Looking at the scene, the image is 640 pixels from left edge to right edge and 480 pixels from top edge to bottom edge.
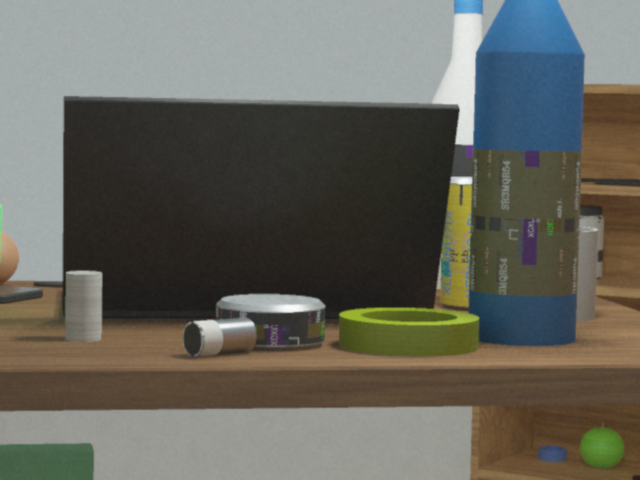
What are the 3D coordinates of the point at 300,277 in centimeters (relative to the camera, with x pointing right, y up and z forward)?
(-1.7, -3.2, 151.9)

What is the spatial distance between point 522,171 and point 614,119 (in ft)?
5.728

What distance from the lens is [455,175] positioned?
1796 mm

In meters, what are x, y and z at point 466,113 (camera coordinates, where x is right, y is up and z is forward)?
(0.149, 0.129, 1.789)

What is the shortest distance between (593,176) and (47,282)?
156.3 cm

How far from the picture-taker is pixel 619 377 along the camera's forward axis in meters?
1.302

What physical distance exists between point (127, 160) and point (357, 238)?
21.0 cm

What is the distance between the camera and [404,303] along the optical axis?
1.545 metres

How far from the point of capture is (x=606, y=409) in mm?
3125

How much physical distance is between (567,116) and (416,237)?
192mm

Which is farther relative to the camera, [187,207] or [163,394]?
[187,207]

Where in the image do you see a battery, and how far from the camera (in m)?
(219, 337), 1.298 m

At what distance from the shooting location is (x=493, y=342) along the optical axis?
4.606ft

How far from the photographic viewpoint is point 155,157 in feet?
4.739

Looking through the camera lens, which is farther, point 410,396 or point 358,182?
point 358,182

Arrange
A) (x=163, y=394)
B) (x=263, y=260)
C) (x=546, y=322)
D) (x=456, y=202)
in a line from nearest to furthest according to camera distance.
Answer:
1. (x=163, y=394)
2. (x=546, y=322)
3. (x=263, y=260)
4. (x=456, y=202)

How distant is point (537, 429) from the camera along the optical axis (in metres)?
3.196

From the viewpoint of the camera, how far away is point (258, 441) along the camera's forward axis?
413.7 centimetres
